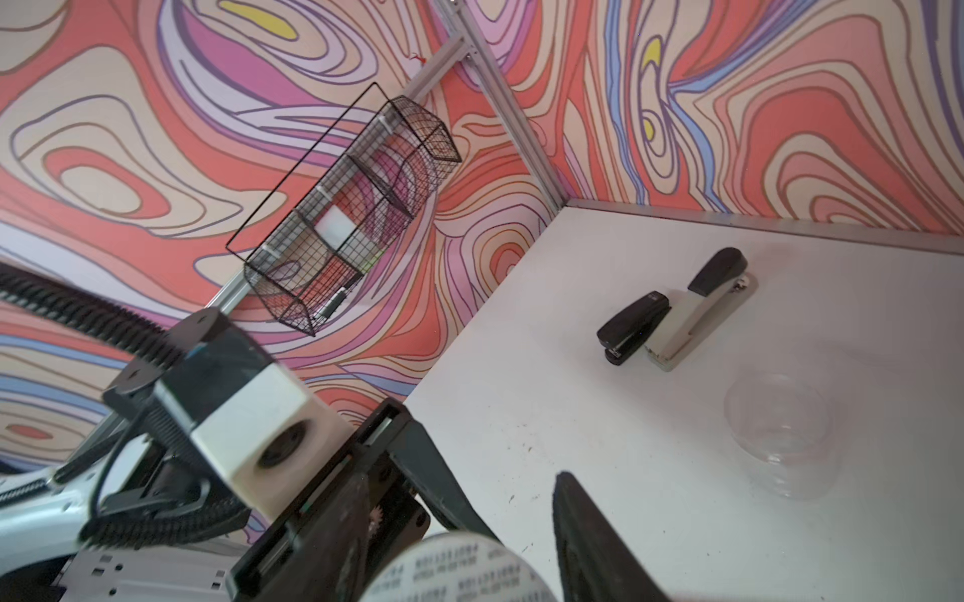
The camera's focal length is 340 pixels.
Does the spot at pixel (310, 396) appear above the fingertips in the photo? yes
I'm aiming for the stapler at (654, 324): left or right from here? right
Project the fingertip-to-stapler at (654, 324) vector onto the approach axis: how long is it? about 32.4 cm
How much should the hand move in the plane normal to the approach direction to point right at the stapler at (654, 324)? 24.6 cm to the right; 13.8 cm down
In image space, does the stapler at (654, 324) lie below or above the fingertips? above
